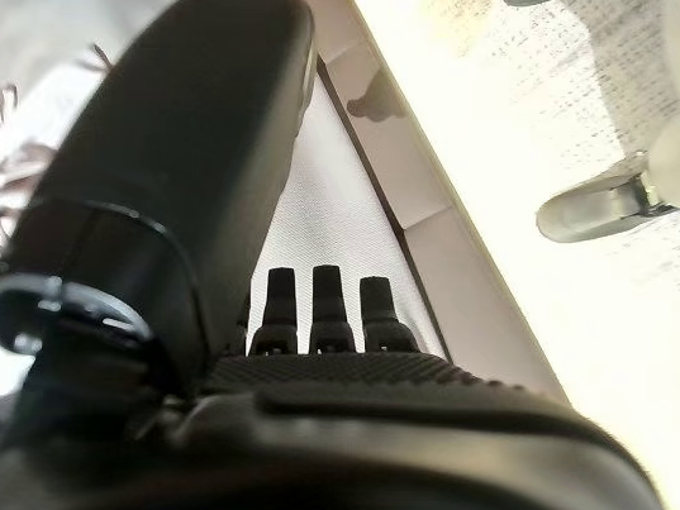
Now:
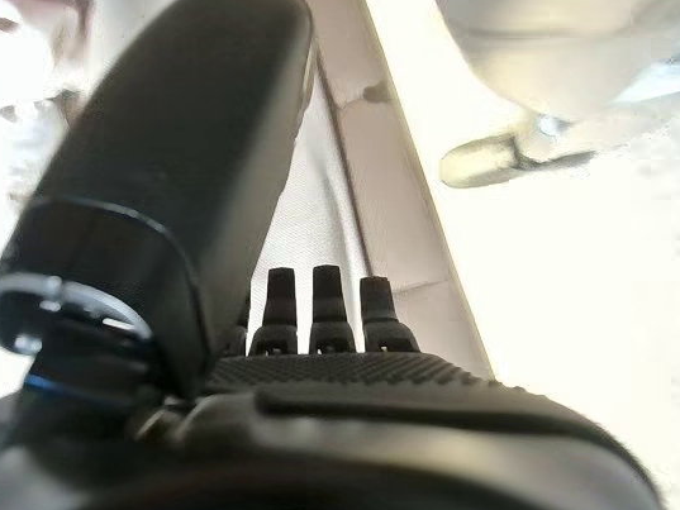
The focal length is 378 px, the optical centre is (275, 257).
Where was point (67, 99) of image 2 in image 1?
hidden
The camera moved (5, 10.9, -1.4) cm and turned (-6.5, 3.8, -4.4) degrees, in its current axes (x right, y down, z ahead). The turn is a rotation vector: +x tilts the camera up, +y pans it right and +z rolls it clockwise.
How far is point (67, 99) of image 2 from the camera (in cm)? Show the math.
Match in image 1: hidden, so can't triangulate
Depth by eye ≈ 35.5 cm
